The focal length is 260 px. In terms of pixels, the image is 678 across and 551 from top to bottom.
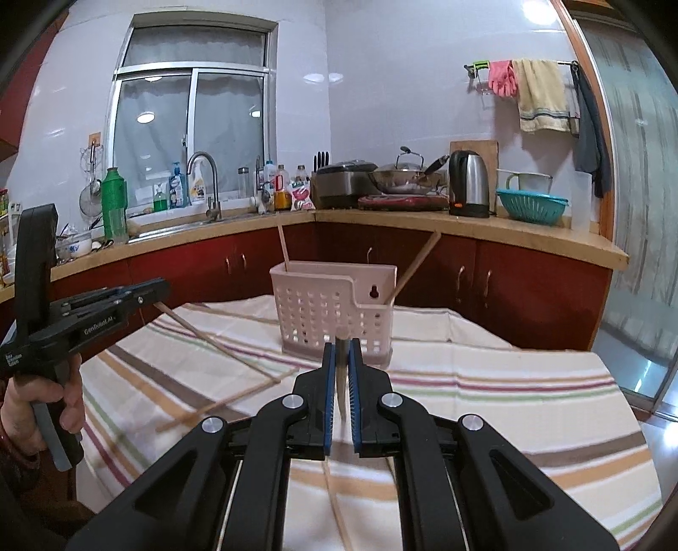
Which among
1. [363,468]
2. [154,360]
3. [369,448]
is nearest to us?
[369,448]

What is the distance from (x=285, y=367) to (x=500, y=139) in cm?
122.0

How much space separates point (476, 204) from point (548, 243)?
329 mm

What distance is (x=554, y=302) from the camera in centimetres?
46.6

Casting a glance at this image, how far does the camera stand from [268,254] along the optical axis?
100.0cm

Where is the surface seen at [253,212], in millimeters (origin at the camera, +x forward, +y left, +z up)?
(1432, 513, 433)

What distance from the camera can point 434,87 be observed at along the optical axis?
3.292ft

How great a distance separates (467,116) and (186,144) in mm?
1544

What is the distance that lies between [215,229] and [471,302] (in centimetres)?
85.5

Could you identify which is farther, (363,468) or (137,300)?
(363,468)

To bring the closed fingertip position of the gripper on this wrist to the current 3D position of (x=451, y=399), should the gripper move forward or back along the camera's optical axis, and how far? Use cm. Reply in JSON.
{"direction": "forward", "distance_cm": 16.7}

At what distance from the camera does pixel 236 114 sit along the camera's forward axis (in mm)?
1384

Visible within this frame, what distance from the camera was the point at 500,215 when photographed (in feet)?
2.951

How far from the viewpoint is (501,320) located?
0.590m

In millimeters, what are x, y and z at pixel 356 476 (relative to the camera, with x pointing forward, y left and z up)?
(209, -16, -189)

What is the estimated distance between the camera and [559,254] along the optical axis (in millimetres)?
424

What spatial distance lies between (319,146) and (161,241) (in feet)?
4.446

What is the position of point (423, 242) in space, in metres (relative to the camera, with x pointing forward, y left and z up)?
(0.727, -0.243, 0.128)

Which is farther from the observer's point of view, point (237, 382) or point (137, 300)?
point (237, 382)

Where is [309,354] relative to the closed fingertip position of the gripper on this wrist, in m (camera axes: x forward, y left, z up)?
(0.280, 0.052, -0.074)

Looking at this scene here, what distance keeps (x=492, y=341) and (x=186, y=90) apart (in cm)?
199.6

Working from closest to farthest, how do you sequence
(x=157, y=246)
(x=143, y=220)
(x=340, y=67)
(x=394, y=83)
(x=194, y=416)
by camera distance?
(x=194, y=416) < (x=157, y=246) < (x=143, y=220) < (x=394, y=83) < (x=340, y=67)

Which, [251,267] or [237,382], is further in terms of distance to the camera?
[251,267]

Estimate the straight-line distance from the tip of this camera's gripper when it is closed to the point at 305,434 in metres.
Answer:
0.064

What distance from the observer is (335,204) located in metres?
1.183

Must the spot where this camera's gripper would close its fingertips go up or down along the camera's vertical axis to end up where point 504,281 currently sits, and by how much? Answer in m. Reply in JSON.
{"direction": "up", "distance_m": 0.049}

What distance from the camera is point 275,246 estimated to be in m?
1.011
